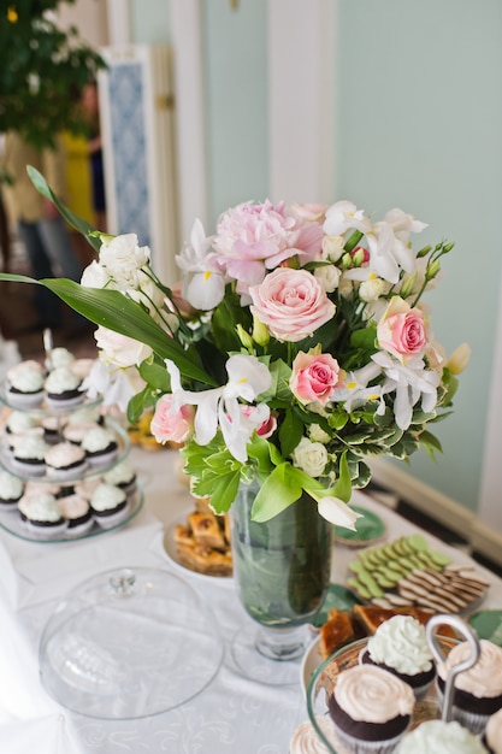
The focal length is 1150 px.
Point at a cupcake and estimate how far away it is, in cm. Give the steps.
Location: (371, 710)
Edges: (366, 665), (374, 753)
Span in pixels = √((374 - 366)² + (753 - 665)²) = 88 px
True span ≈ 6.8 cm
Distance from the camera = focal length × true span / span in pixels = 1150 × 6.8 / 88 = 88.9 cm
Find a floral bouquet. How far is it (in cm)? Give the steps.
Location: (276, 348)
Edges: (45, 283), (456, 384)
Span in pixels = √((456 - 45)² + (384 - 283)²) = 423 px
True span ≈ 38.7 cm
Distance from the camera = focal length × true span / span in pixels = 1150 × 38.7 / 423 = 105.2 cm
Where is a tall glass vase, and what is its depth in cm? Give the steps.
Location: (278, 583)
Edges: (271, 682), (285, 508)
Span in pixels = √((285 - 271)² + (682 - 508)²) = 175 px
True span ≈ 17.3 cm
Distance from the camera = focal length × true span / span in pixels = 1150 × 17.3 / 175 = 113.7 cm
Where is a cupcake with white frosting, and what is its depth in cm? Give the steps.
Location: (402, 652)
Edges: (379, 625), (430, 684)
Span in pixels = √((430 - 379)² + (684 - 625)²) = 78 px
True span ≈ 6.3 cm
Distance from the camera = focal length × true span / span in pixels = 1150 × 6.3 / 78 = 92.9 cm
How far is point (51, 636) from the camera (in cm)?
122.1
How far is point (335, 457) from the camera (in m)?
1.070
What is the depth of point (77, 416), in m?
1.510
